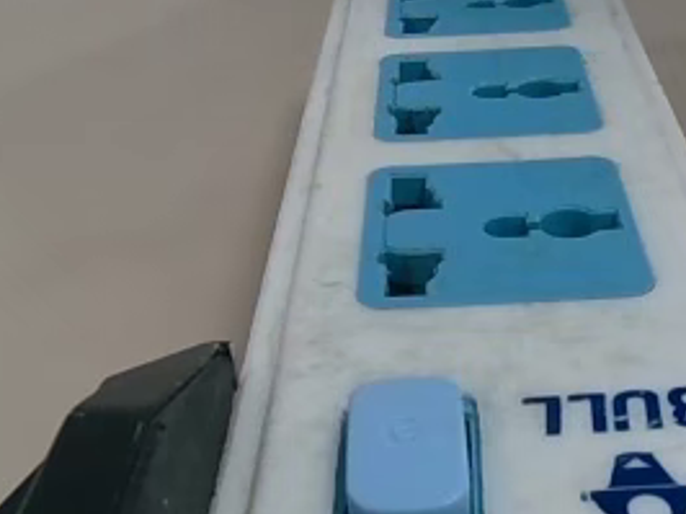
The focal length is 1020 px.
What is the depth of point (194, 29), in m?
0.292
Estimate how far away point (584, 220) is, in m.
0.128
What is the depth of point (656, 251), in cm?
11.8
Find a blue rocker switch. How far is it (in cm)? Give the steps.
Pixel: (406, 481)
Edges: (344, 462), (470, 462)
Span in pixels = 470 - 344 = 126 px
Actual span ≈ 1.1 cm
Distance = focal length × actual span / span in pixels = 1020 × 1.1 / 126 = 8.9 cm
